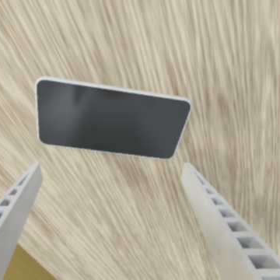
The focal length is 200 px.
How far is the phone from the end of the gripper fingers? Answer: 78mm
